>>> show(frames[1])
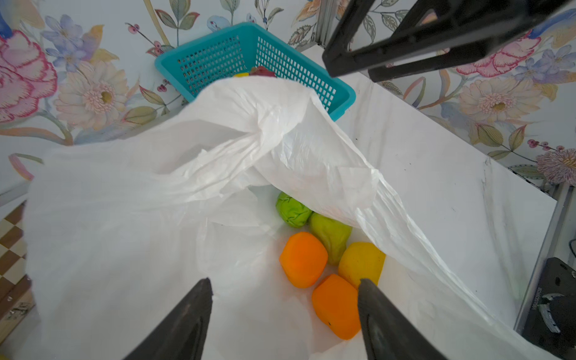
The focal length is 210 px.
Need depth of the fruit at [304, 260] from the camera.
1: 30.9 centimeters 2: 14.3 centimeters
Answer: 1: 30.9 centimeters
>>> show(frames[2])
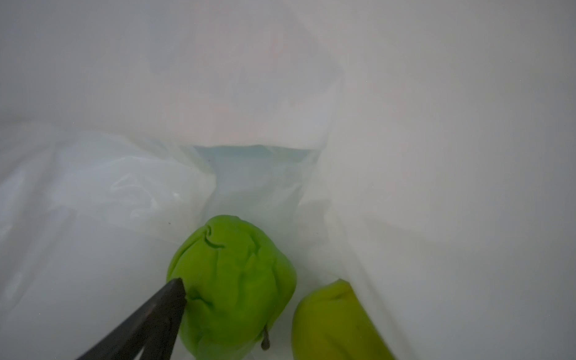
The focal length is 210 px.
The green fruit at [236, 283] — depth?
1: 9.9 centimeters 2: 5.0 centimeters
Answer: 1: 9.9 centimeters
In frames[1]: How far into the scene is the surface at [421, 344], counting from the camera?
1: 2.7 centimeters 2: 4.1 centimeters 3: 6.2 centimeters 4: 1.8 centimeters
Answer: 3: 6.2 centimeters
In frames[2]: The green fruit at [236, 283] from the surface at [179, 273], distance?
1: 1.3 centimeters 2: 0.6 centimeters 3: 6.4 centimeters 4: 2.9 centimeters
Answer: 4: 2.9 centimeters
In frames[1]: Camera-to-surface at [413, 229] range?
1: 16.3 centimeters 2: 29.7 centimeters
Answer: 1: 16.3 centimeters
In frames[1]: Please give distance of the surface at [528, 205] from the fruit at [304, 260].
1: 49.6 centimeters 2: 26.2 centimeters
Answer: 1: 49.6 centimeters
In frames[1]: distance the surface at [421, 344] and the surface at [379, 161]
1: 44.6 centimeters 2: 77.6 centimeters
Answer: 1: 44.6 centimeters
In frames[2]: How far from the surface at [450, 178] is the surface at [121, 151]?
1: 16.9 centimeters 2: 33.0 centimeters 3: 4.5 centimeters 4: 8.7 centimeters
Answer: 2: 33.0 centimeters
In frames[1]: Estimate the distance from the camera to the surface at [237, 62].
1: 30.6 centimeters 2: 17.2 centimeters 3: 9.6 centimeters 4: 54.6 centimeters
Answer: 4: 54.6 centimeters
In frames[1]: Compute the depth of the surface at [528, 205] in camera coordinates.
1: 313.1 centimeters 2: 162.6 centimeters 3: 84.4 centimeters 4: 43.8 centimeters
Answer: 4: 43.8 centimeters
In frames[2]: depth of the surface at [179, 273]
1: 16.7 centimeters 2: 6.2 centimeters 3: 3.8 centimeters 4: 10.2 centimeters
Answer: 4: 10.2 centimeters
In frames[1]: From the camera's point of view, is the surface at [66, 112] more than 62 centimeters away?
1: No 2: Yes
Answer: 1: No
